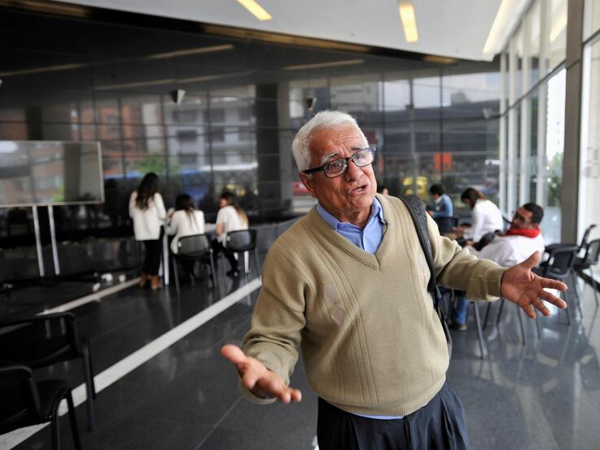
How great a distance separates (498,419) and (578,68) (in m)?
5.38

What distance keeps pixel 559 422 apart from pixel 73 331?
9.77 ft

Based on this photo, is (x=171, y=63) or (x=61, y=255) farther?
(x=171, y=63)

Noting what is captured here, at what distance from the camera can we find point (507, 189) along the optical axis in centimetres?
1285

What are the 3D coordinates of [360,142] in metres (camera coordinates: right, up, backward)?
(0.18, 0.24, -1.29)

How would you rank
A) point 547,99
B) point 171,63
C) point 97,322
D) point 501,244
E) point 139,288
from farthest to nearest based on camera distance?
point 171,63 > point 547,99 > point 139,288 > point 97,322 > point 501,244

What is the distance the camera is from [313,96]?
1156 cm

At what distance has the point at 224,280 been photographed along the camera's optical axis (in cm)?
677

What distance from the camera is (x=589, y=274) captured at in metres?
6.11

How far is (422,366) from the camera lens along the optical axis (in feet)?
4.20

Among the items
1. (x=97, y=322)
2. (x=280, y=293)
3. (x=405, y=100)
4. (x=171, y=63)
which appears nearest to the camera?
(x=280, y=293)

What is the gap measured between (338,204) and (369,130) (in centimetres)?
1175

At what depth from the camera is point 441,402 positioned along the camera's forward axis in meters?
1.41

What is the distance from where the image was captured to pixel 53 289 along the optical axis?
642cm

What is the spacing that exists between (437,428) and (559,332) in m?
3.34

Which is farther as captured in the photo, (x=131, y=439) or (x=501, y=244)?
(x=501, y=244)

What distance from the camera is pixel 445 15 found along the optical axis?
7.51m

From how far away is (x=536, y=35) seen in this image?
29.1 feet

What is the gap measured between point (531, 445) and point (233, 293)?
4220mm

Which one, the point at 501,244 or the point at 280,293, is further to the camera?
the point at 501,244

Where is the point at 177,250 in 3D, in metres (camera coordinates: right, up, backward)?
(-1.72, -0.36, -6.14)

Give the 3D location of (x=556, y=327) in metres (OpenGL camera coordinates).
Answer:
(2.49, -0.99, -4.20)

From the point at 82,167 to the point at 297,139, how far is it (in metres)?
6.71
